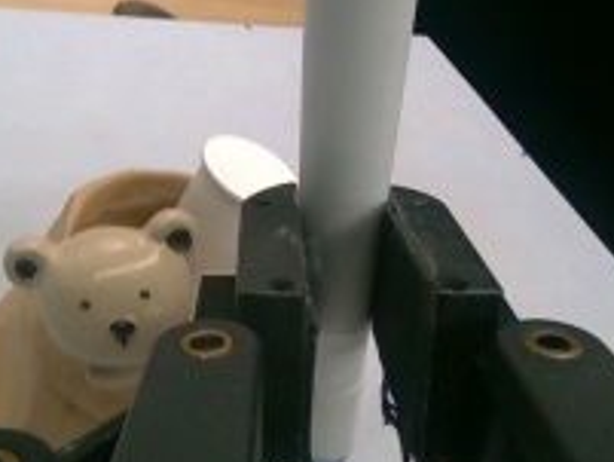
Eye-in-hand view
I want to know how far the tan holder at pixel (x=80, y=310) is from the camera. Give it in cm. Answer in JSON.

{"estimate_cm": 11.5}

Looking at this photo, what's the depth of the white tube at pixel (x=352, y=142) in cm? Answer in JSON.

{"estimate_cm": 9.3}

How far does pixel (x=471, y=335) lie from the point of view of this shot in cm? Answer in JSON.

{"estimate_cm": 7.9}

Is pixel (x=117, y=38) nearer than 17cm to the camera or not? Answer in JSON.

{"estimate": false}

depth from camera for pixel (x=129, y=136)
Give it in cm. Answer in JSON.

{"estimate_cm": 29.1}

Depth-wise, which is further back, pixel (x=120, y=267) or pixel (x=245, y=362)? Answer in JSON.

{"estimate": "pixel (x=120, y=267)"}

